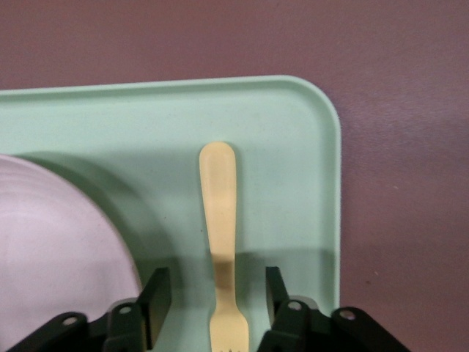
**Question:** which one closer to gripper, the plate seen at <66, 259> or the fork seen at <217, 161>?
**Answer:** The fork.

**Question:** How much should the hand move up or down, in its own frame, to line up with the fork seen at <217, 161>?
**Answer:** Up 68 mm.

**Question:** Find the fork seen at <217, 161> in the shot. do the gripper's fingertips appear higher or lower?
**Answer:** Lower.

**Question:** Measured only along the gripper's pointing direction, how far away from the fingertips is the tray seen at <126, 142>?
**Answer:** 27 mm.

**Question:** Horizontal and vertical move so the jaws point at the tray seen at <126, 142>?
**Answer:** Left 59 mm, up 79 mm.

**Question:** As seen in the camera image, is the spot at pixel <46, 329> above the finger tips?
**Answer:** No.

